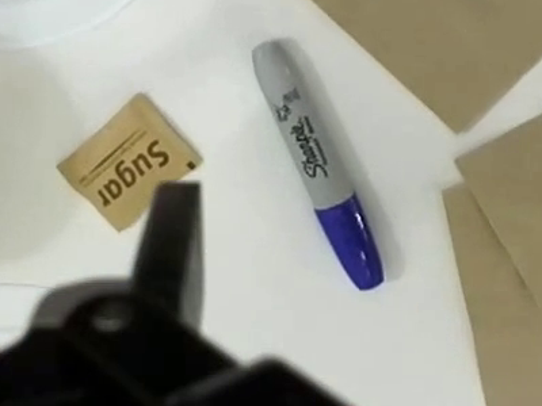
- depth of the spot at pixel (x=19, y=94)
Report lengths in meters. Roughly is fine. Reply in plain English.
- Measured from the camera, the spot at pixel (x=19, y=94) is 0.50 meters away.
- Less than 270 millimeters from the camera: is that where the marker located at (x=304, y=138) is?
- no
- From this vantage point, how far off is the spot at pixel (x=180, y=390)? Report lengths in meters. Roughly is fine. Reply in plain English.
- The camera sees the spot at pixel (x=180, y=390) at a depth of 0.10 meters.
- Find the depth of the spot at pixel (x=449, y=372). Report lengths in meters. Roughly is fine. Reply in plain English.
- Measured from the camera, the spot at pixel (x=449, y=372) is 0.55 meters away.
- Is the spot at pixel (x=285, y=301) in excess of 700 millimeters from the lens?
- no
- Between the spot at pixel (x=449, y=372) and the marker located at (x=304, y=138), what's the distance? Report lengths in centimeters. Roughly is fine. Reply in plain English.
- The marker located at (x=304, y=138) lies at a distance from the spot at pixel (x=449, y=372) of about 16 centimeters.
